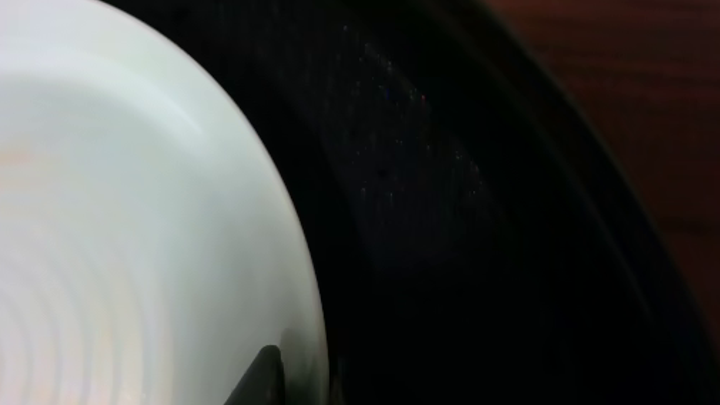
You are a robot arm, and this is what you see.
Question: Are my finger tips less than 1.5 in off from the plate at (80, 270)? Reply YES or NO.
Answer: NO

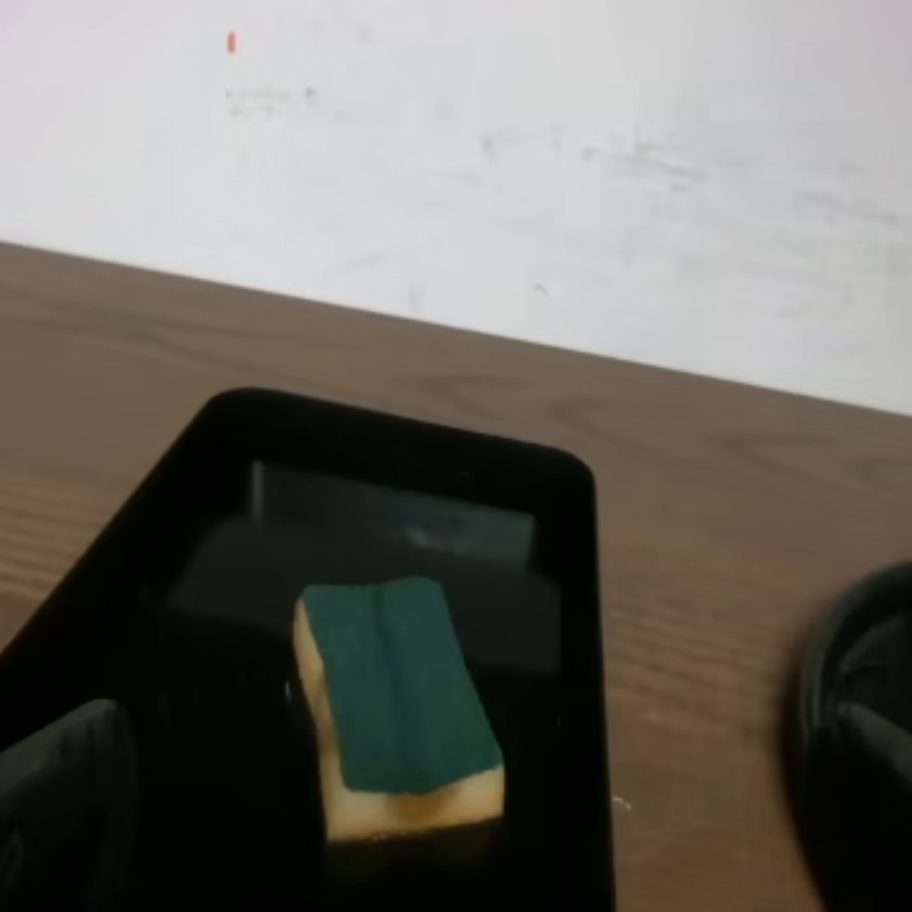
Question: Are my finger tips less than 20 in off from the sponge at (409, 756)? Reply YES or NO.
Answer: YES

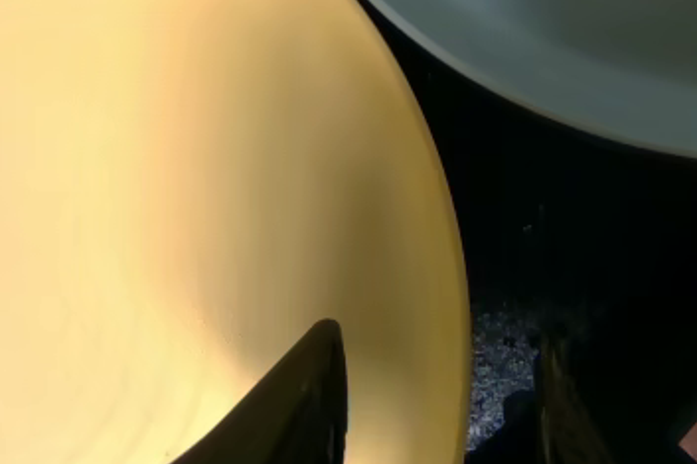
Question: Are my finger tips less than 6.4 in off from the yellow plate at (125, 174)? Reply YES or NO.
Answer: YES

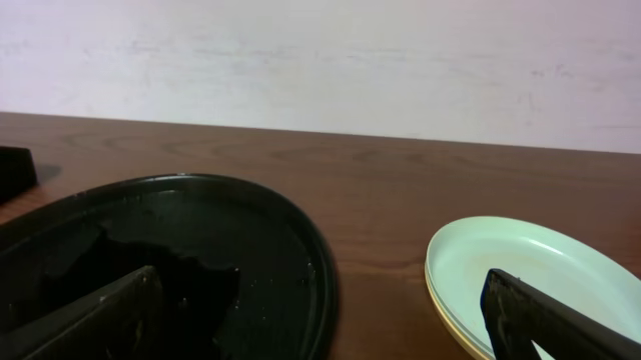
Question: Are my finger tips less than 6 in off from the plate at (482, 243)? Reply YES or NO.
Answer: NO

